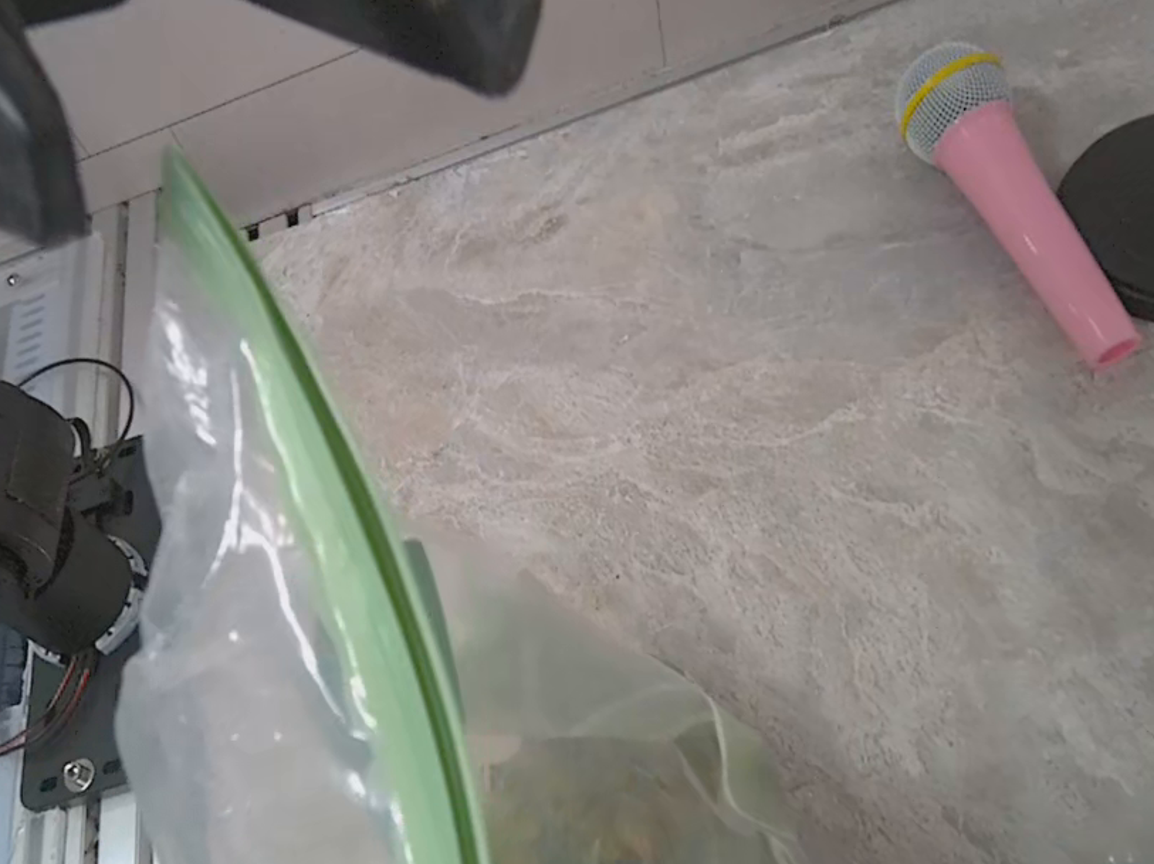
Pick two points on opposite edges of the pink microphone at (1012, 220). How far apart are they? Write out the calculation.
Real size ≈ 16.4 cm
Opposite edges: (927, 53), (1082, 356)
Size in pixels = √((1082 - 927)² + (356 - 53)²) = 340 px
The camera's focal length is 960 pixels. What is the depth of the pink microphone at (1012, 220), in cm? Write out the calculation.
Distance from the camera = focal length × real size / size in pixels = 960 × 16.4 / 340 = 46.3 cm
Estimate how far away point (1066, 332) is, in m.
0.435
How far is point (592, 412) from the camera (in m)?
0.505
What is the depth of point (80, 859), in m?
0.469
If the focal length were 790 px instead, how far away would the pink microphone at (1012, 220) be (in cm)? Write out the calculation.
Distance from the camera = focal length × real size / size in pixels = 790 × 16.4 / 340 = 38.1 cm
